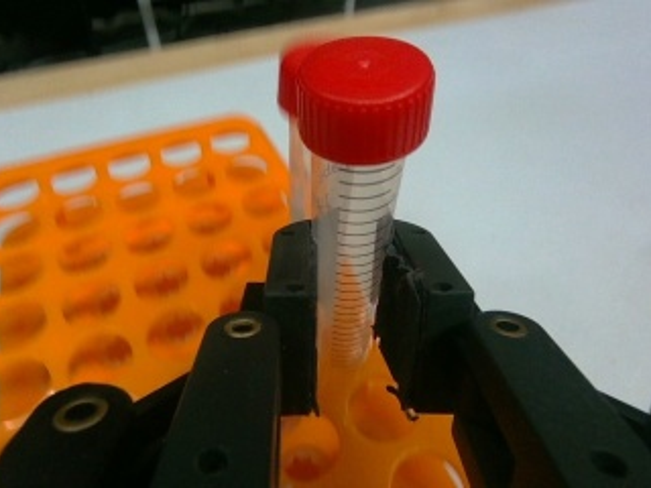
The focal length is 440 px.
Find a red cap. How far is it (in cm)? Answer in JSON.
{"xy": [365, 76], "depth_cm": 5.6}
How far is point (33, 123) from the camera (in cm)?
29.4
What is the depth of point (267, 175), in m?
0.19
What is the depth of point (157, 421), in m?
0.07
